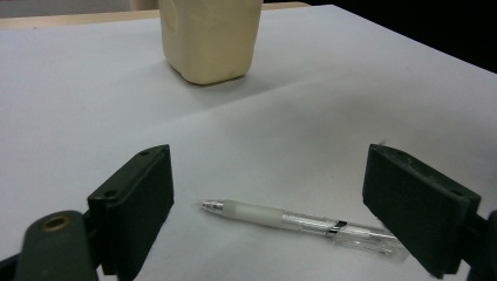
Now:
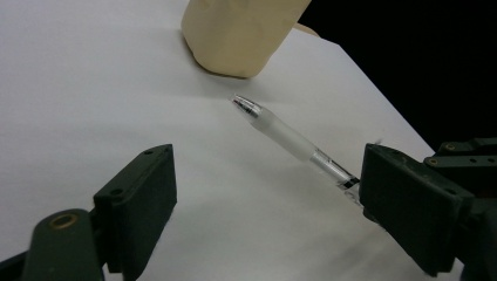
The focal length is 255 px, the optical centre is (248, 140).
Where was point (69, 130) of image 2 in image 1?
[92, 182]
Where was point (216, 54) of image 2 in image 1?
[199, 67]
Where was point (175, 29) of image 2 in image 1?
[161, 61]
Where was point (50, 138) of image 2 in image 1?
[79, 194]
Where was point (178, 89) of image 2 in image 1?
[178, 112]
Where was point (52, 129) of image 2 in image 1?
[78, 186]
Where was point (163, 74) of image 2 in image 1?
[160, 104]
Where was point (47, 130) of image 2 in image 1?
[75, 189]
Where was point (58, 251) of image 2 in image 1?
on the gripper
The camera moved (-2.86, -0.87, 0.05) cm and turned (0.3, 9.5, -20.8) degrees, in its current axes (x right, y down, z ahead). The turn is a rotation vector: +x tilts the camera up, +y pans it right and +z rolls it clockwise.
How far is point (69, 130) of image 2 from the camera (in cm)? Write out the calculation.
Same point in image 1: (92, 182)
Lens distortion: small
Corrected for the turn = (92, 182) rotated by (-0.3, -9.5, 20.8) degrees = (21, 115)
Shift in x = 21 - 69 = -48 px
Pixels from centre = 21 - 248 = -227 px
Depth = (focal length * move right - pixels from centre * move ahead) / shift = (255 * (-2.86) - (-227) * 0.05) / (-48) = (-729.3 - (-11.35)) / (-48) = -717.95 / (-48) = 15.0 cm
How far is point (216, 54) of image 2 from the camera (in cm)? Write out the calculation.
Same point in image 1: (199, 67)
Lens distortion: small
Corrected for the turn = (199, 67) rotated by (-0.3, -9.5, 20.8) degrees = (185, 45)
Shift in x = 185 - 216 = -31 px
Pixels from centre = 185 - 248 = -63 px
Depth = (focal length * move right - pixels from centre * move ahead) / shift = (255 * (-2.86) - (-63) * 0.05) / (-31) = (-729.3 - (-3.15)) / (-31) = -726.15 / (-31) = 23.4 cm
